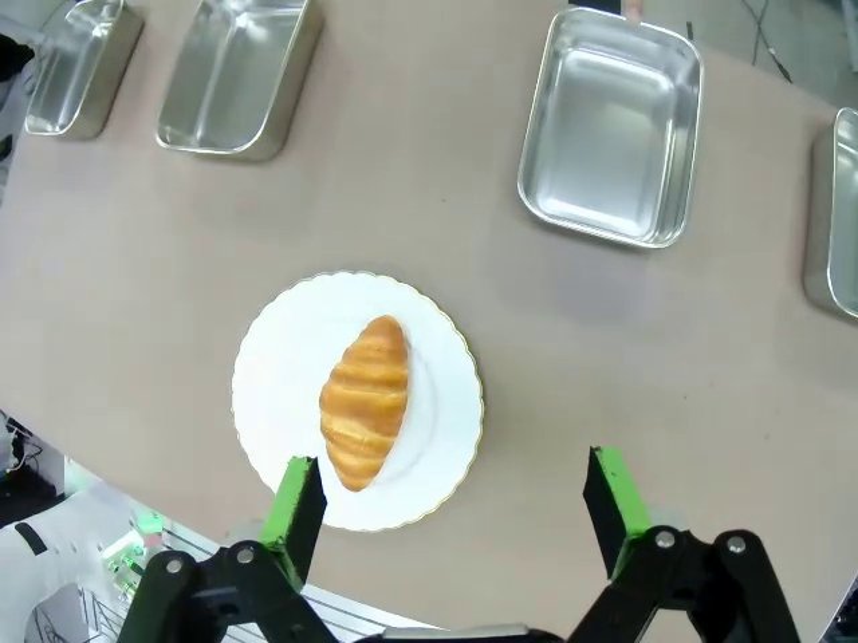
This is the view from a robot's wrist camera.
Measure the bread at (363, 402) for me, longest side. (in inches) Approx. 5.0 in.
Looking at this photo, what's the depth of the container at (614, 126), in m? Approx. 0.363 m.
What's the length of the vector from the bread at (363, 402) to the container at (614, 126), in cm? Approx. 30.6 cm.
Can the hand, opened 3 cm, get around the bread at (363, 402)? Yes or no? No.
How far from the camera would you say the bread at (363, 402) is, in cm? Approx. 36.3 cm.
